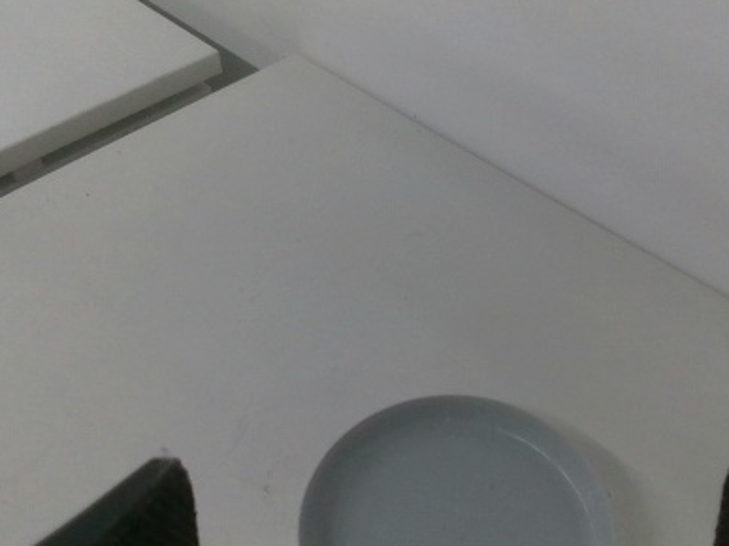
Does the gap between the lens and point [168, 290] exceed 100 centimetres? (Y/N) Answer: N.
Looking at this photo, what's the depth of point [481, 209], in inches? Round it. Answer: 29 inches.
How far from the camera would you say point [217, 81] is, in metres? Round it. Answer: 0.93 metres.
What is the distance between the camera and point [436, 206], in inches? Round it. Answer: 29 inches.
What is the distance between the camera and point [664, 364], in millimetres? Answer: 609 millimetres.
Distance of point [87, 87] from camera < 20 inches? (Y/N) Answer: N.
